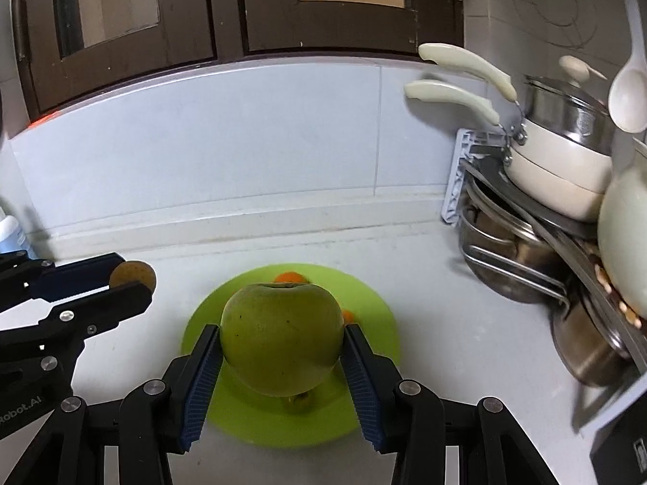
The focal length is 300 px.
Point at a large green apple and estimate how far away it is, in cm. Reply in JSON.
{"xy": [281, 331], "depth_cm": 10.1}
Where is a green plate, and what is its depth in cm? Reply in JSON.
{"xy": [248, 415], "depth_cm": 22.8}
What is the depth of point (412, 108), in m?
0.35
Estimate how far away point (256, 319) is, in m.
0.10
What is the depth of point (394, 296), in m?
0.34
